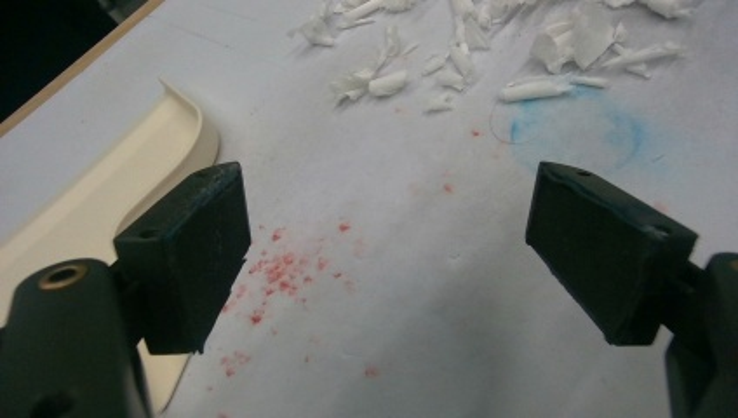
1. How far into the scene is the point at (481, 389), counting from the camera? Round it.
roughly 11 centimetres
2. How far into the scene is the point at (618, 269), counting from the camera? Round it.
roughly 7 centimetres
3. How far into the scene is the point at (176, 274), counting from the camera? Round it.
roughly 7 centimetres
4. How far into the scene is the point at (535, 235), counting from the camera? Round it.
roughly 10 centimetres
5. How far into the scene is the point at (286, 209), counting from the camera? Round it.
roughly 17 centimetres
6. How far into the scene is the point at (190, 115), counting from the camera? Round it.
roughly 23 centimetres
